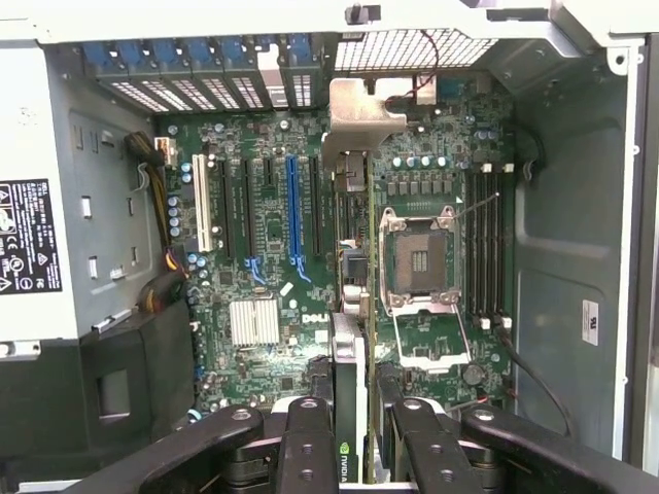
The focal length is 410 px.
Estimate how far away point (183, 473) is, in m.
0.084
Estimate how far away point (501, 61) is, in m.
0.295
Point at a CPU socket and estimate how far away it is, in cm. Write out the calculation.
Position in the image: (419, 275)
Opposite edges: (419, 218), (420, 310)
Size in pixels = √((420 − 419)² + (310 − 218)²) = 92 px
Actual size ≈ 8.6 cm
Depth = focal length × actual size / size in pixels = 410 × 8.6 / 92 = 38.3 cm
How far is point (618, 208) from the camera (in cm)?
24.1
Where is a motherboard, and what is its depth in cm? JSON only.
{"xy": [275, 244], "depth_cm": 37.3}
